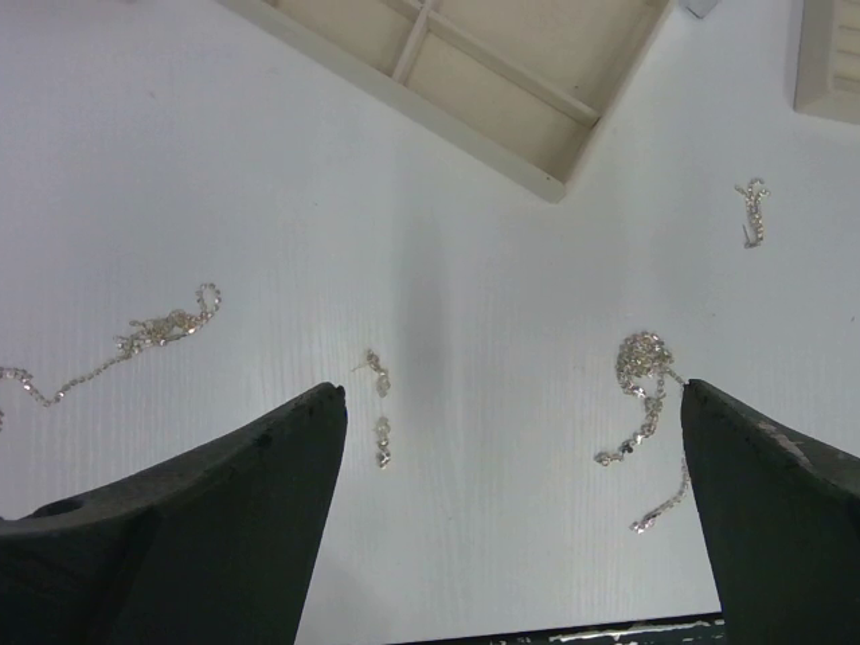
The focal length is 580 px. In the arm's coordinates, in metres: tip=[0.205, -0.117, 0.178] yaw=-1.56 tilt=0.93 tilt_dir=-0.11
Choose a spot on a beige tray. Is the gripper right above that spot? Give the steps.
Beige tray: at (503, 70)
Going straight down, the gripper lands at: (465, 370)
Offset right in the picture: about 0.021 m
Offset up in the picture: about 0.161 m
Picture right, in the arm's axes = (cos(yaw), sin(yaw)) = (cos(-1.56), sin(-1.56)) = (0.011, -1.000)
Picture up, in the arm's axes = (-sin(yaw), cos(yaw)) = (1.000, 0.011)
Move = offset right * picture right + offset up * picture up = 0.021 * (0.011, -1.000) + 0.161 * (1.000, 0.011) = (0.161, -0.019) m
Target = tip + move = (0.205, -0.117) + (0.161, -0.019) = (0.366, -0.136) m
Length of the move = sqrt(0.161^2 + (-0.019)^2) = 0.162 m
Lined up (within 0.02 m)? 0.162 >= 0.02, so no
